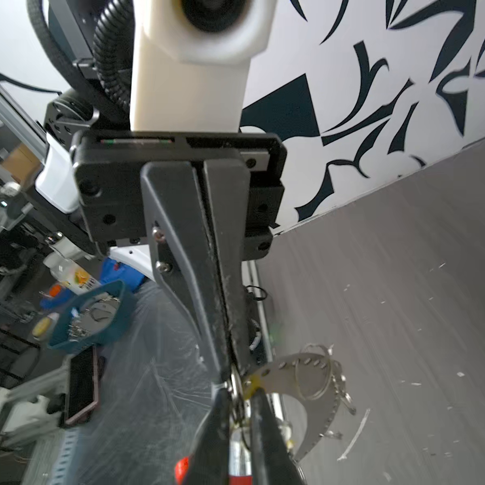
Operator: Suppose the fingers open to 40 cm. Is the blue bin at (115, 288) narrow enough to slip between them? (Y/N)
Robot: Y
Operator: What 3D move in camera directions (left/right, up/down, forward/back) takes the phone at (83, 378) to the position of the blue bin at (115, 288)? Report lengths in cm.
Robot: right 1.2, up 17.9, forward 14.2
